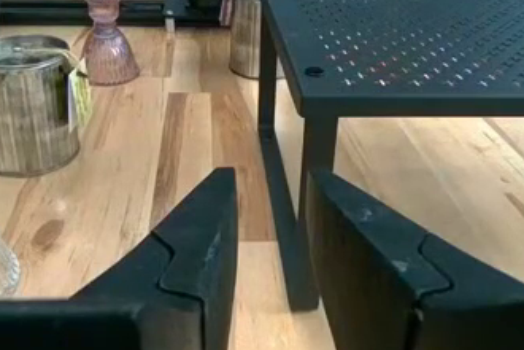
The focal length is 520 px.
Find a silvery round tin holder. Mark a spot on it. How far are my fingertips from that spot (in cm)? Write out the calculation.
Where the fingertips would meet: at (279, 188), depth ≈ 10.9 cm
Silvery round tin holder: at (18, 66), depth ≈ 36.7 cm
Ahead = object depth − fingertip depth = 36.7 − 10.9 = 25.8 cm
Right of the fingertips ≈ -16.2 cm
Down from the fingertips ≈ -4.3 cm
Total distance = √(ahead² + right² + down²) = √(25.8² + (-16.2)² + (-4.3)²) = 30.8 cm
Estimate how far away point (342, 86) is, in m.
0.232
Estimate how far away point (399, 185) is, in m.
0.403
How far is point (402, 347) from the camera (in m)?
0.062
